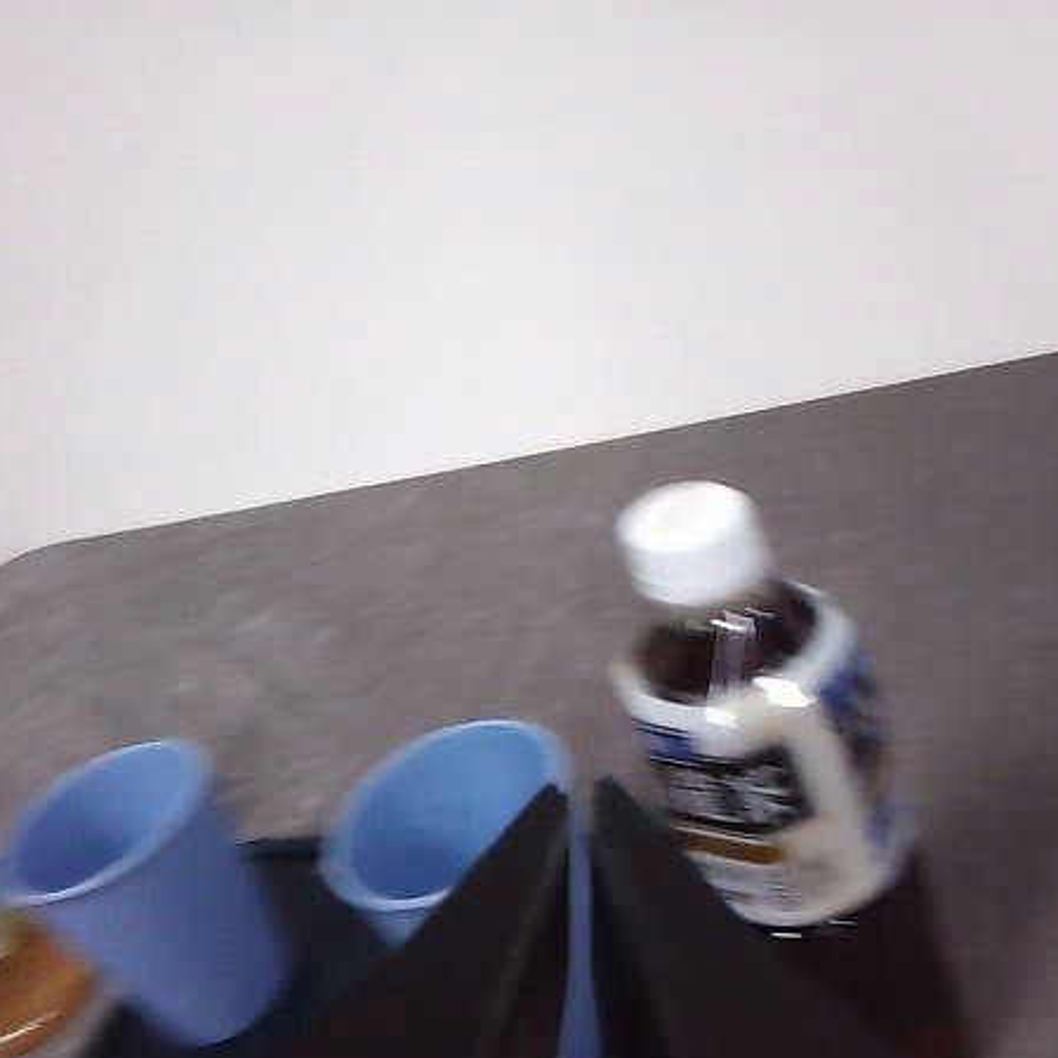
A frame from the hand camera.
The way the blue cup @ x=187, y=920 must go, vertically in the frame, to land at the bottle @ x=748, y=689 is up.
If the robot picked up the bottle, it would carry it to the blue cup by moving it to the left in the frame.
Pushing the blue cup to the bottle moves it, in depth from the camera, closer
